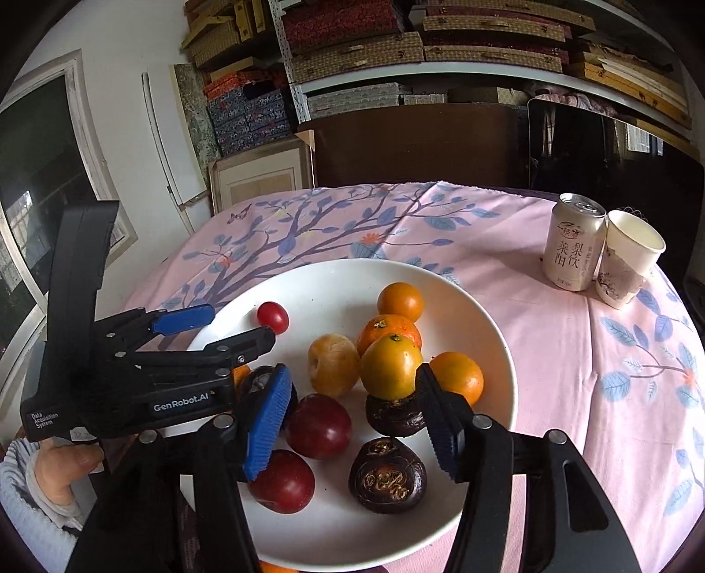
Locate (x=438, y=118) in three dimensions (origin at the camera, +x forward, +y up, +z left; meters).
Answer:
(0.800, 0.667, -0.306)

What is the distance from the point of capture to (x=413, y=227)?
1.166ft

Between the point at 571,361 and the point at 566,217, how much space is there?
13.2 cm

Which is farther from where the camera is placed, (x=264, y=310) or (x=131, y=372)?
(x=264, y=310)

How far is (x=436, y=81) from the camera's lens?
812 millimetres

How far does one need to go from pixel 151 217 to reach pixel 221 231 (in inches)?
36.95

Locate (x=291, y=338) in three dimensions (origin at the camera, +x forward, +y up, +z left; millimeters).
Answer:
(240, -34, 58)

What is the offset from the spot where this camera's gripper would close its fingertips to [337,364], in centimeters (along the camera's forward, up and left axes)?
(4.0, -0.4, 1.2)

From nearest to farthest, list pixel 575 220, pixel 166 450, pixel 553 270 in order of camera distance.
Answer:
pixel 166 450
pixel 575 220
pixel 553 270

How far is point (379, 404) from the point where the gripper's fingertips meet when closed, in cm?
3.5

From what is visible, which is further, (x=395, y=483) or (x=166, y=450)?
(x=395, y=483)

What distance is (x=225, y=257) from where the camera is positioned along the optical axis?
41.1 cm

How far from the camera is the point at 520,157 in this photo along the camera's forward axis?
2.463ft

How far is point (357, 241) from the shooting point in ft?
1.175

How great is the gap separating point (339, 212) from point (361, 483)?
39.5 cm

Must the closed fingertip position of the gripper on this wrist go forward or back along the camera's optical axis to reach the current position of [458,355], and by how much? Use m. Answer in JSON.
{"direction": "forward", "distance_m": 0.031}

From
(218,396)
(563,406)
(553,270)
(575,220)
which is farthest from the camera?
(553,270)

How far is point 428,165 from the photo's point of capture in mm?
925

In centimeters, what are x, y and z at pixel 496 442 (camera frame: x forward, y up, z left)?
(6.2, -4.0, -4.0)

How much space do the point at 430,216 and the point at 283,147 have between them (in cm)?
95.4

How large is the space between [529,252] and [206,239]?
557mm

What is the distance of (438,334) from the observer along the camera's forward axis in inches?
8.29

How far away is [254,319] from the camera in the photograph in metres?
0.252

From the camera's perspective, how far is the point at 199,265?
1.330ft

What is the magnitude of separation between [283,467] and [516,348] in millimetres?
191

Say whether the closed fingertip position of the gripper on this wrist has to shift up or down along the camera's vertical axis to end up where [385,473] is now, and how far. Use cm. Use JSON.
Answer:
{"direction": "down", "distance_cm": 5.4}

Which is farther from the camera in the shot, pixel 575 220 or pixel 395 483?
pixel 575 220
